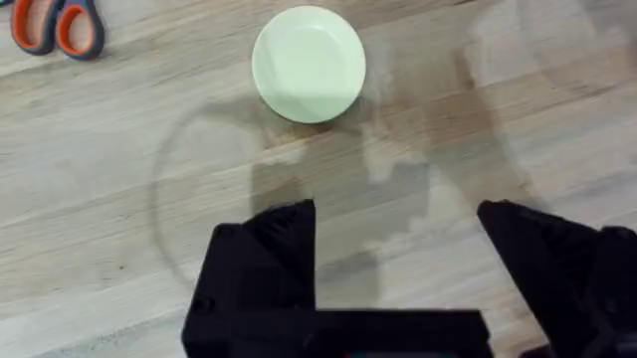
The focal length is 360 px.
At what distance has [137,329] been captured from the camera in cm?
38.9

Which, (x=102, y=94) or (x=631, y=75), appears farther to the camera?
(x=631, y=75)

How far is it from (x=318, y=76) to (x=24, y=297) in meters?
0.379

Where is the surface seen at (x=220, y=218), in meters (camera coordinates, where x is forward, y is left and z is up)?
(0.383, 0.100, -0.038)

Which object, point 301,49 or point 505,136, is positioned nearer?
point 301,49

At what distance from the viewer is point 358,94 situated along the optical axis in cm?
38.2

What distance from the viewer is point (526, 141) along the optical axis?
0.406 meters

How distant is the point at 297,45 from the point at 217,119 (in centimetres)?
11.1

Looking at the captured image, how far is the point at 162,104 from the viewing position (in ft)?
1.195

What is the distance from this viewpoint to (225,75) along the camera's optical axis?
0.367 metres

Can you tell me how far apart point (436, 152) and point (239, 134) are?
0.213m

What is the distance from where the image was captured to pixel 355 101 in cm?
38.3

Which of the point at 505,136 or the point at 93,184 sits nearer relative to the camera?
the point at 93,184

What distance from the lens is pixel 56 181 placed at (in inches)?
14.26

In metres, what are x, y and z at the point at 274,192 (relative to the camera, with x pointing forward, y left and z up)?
(0.385, 0.044, -0.010)

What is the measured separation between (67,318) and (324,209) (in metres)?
0.294

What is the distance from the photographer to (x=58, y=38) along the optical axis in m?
0.336

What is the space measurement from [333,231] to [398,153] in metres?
0.110

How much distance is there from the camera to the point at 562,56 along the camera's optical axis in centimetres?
39.9

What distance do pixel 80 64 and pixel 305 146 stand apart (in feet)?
0.766

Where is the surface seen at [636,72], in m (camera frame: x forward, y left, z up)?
(0.409, -0.362, 0.125)
